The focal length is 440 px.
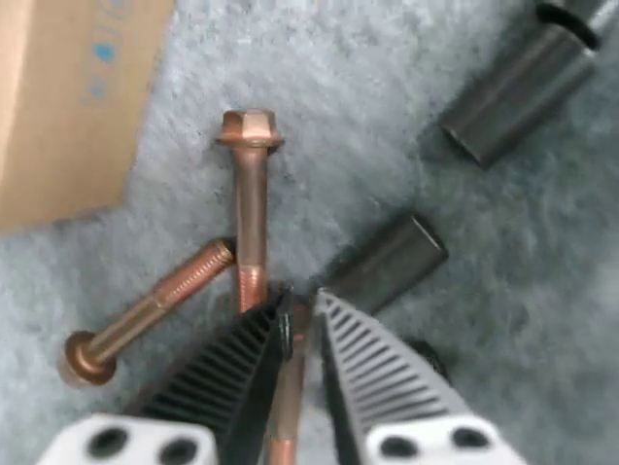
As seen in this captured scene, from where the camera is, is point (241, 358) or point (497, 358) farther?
point (497, 358)

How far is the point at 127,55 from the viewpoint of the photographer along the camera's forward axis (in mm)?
123

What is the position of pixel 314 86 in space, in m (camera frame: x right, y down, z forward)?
(0.001, -0.042, 0.127)

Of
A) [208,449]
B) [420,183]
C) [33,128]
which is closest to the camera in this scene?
[208,449]

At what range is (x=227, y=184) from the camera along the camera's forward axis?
13.8 cm

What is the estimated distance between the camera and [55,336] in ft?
0.534

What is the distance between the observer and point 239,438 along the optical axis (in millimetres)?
85

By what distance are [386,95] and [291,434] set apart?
0.370 ft

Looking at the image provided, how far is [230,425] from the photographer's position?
82 millimetres

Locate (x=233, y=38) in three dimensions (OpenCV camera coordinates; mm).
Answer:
(-22, -57, 129)

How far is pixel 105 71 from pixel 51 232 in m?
0.067

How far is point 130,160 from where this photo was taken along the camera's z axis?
0.470ft

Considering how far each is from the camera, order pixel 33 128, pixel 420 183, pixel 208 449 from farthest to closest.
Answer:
pixel 420 183 → pixel 33 128 → pixel 208 449

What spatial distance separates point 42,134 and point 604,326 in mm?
157

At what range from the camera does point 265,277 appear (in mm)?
139

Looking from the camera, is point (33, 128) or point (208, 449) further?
point (33, 128)

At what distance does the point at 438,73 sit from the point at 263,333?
8.4 cm

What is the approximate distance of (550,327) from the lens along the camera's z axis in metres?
0.129

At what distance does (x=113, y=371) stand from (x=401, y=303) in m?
0.106

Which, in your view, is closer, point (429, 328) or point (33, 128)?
point (33, 128)

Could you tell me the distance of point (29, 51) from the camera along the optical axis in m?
0.091

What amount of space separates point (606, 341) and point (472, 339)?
1.45 inches

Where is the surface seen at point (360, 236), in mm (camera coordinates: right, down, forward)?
(15, 1, 134)
